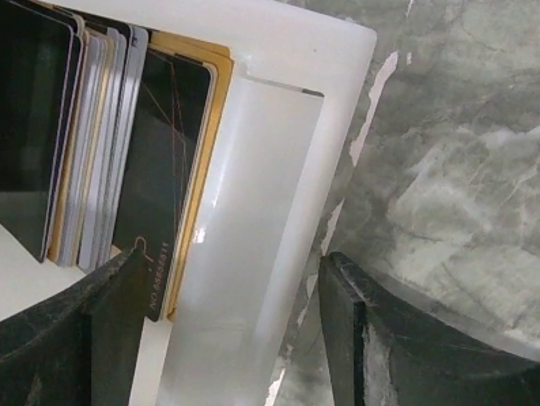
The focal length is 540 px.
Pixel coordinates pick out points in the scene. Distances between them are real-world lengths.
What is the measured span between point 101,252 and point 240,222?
0.282 feet

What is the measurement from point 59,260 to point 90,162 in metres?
0.04

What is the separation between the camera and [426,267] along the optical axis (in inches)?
5.45

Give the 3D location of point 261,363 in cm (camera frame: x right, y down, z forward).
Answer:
(-0.2, 3.9, 13.2)

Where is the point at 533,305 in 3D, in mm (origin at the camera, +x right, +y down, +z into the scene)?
(61, 24, 125)

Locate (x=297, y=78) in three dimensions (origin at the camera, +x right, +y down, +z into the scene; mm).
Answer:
(5, -25, 109)

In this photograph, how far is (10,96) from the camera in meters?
0.19

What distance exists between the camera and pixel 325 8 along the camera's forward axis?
0.476 feet

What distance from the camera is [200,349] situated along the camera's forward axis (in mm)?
125

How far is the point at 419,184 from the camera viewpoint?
0.448 ft

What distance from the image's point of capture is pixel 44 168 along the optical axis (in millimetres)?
187

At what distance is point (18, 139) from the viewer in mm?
191

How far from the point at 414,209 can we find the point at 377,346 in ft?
0.20

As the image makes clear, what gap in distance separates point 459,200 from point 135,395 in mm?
97

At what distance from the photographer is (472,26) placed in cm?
12.5

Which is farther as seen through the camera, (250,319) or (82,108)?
(82,108)

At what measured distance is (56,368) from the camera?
8.3 centimetres

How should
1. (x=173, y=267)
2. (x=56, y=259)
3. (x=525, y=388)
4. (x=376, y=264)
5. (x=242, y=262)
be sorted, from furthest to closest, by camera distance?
(x=56, y=259), (x=173, y=267), (x=376, y=264), (x=242, y=262), (x=525, y=388)

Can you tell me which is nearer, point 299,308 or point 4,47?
point 299,308

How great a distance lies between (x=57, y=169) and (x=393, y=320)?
136mm

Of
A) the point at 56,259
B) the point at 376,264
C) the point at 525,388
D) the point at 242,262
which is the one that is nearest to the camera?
the point at 525,388

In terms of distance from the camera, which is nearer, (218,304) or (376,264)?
(218,304)

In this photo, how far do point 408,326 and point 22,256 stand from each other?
154mm
